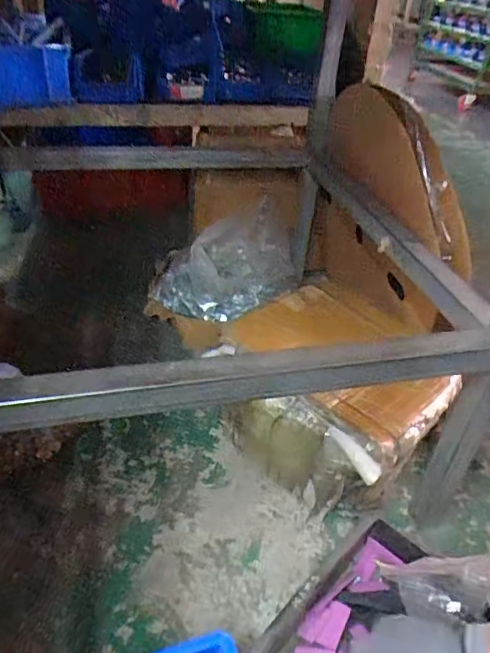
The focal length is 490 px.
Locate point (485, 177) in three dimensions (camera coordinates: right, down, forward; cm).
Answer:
(93.9, -58.3, 192.8)

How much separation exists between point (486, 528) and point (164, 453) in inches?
17.14

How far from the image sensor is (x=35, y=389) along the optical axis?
1.204ft

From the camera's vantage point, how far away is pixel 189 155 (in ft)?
2.804

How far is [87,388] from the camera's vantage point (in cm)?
37.3

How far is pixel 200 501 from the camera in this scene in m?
0.643

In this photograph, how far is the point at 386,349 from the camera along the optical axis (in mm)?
430

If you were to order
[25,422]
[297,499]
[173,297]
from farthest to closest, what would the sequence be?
[173,297]
[297,499]
[25,422]

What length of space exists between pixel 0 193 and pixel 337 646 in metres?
1.212

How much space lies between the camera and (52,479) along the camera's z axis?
653 millimetres

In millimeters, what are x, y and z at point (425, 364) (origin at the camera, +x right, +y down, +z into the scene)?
(159, 33, 436)

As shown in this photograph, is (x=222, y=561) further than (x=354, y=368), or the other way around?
(x=222, y=561)

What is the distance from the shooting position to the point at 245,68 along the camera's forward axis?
0.912 metres

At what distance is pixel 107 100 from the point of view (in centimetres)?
81.5

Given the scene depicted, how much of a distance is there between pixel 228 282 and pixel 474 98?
7.290 feet

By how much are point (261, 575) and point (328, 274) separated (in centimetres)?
64.3

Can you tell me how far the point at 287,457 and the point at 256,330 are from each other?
6.56 inches

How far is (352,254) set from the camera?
978 mm

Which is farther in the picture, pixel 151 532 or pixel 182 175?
pixel 182 175

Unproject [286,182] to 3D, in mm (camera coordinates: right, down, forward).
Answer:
(73, -256, 877)

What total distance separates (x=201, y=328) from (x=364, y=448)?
1.362ft

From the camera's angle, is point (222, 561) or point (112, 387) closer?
point (112, 387)

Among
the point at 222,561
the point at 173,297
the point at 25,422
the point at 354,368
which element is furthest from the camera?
the point at 173,297
